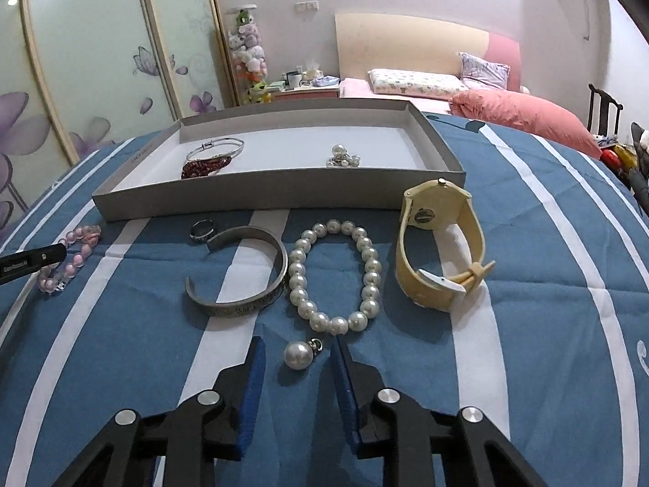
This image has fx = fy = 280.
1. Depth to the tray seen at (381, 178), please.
17.0 centimeters
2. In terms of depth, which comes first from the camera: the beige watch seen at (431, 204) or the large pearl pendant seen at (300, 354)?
the large pearl pendant
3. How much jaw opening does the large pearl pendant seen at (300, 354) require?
1.5 centimeters
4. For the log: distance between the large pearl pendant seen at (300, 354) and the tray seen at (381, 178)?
12.2 centimeters
